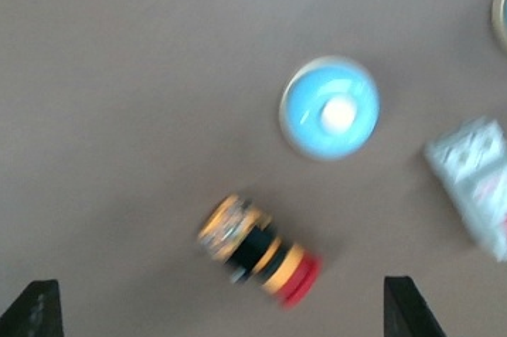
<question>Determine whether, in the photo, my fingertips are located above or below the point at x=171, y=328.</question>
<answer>above</answer>
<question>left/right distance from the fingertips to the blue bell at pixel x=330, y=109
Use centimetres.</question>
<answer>right 5.6 cm</answer>
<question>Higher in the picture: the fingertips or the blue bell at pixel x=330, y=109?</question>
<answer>the blue bell at pixel x=330, y=109</answer>
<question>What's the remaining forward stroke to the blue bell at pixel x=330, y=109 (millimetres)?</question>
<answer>171 mm</answer>
